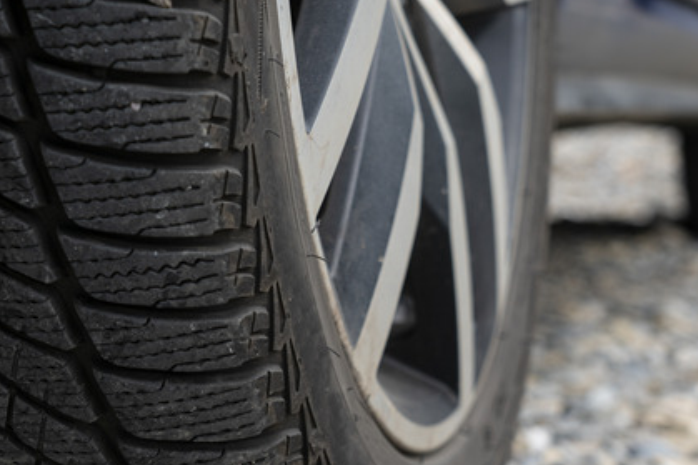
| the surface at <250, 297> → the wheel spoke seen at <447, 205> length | 211 millimetres |
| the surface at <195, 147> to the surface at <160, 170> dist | 16 millimetres |
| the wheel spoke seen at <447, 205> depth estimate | 902 millimetres |
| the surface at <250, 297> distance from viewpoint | 715 millimetres |
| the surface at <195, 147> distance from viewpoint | 687 millimetres |
